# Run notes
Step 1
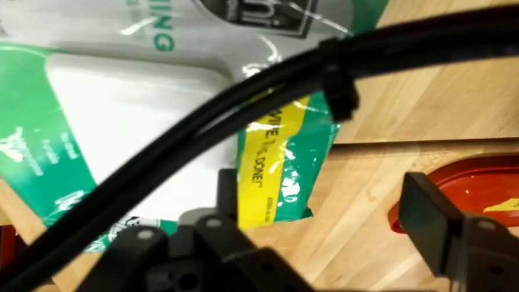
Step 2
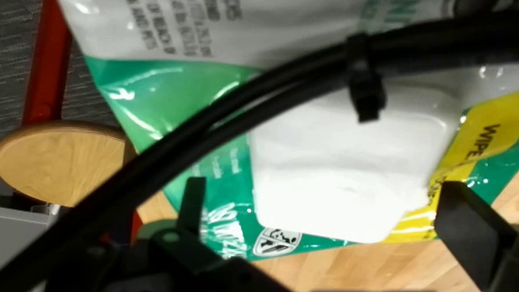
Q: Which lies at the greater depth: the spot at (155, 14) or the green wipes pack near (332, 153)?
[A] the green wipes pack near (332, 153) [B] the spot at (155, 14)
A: [A]
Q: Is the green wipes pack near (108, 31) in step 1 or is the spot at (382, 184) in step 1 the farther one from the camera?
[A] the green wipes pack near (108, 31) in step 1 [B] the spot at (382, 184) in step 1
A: [B]
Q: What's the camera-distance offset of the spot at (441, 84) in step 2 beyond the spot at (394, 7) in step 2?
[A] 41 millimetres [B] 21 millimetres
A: [B]
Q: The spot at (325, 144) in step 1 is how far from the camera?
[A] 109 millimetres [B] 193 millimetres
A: [B]
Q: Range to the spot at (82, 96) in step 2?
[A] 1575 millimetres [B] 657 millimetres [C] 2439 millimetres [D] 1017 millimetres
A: [A]
